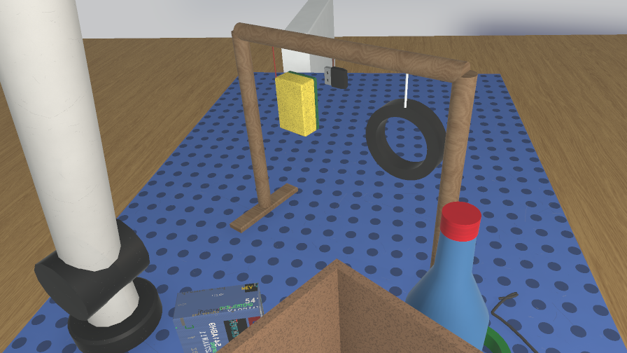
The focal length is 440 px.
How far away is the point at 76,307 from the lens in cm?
56.0

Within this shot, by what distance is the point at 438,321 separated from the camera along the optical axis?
0.38 m

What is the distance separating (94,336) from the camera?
597 millimetres

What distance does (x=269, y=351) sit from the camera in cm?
39.0

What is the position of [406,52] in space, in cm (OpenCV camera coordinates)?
(10.8, -14.3, 51.3)

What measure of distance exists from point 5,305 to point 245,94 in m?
1.75

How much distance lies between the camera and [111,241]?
0.55 metres

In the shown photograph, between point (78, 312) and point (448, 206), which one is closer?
point (448, 206)

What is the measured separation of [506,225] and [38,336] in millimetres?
769

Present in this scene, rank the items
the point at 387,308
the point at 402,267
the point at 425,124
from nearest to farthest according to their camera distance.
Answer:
1. the point at 387,308
2. the point at 425,124
3. the point at 402,267

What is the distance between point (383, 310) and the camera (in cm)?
39.5

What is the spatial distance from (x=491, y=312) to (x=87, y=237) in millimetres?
541

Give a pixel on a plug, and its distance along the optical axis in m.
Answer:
[336, 77], 0.592 m

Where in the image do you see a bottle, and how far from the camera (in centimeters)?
(454, 278), 37.1 centimeters

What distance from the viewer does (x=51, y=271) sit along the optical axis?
535mm

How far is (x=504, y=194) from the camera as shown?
862mm

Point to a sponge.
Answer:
[297,102]

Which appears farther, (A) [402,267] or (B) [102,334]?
(A) [402,267]

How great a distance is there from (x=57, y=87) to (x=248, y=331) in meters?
0.27

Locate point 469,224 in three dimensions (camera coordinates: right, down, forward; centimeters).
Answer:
(11.9, 3.7, 34.0)
